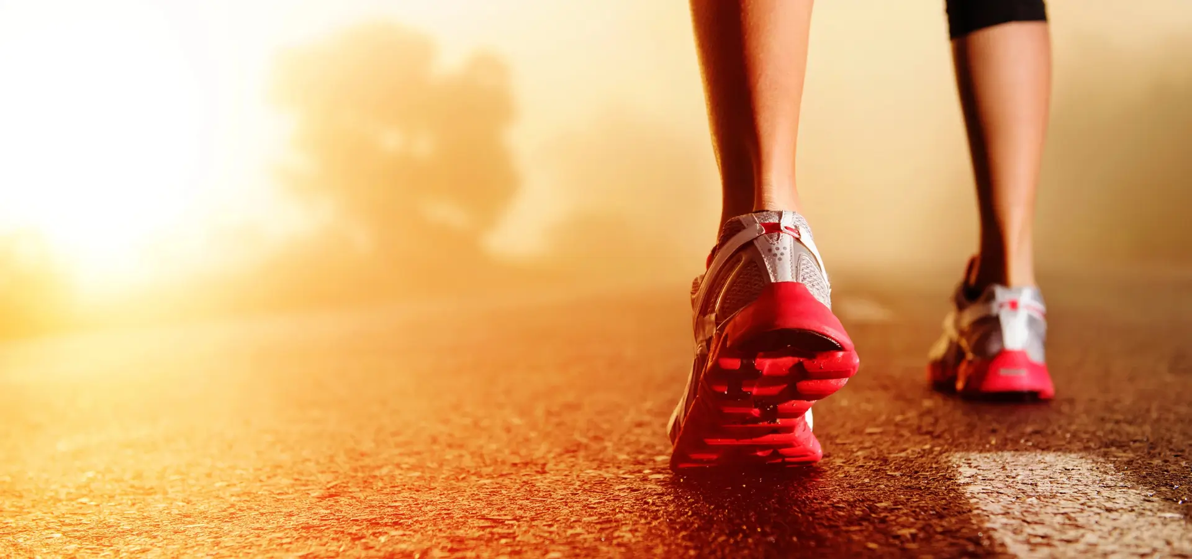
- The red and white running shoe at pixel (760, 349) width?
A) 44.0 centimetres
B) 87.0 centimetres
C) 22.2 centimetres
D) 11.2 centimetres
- D
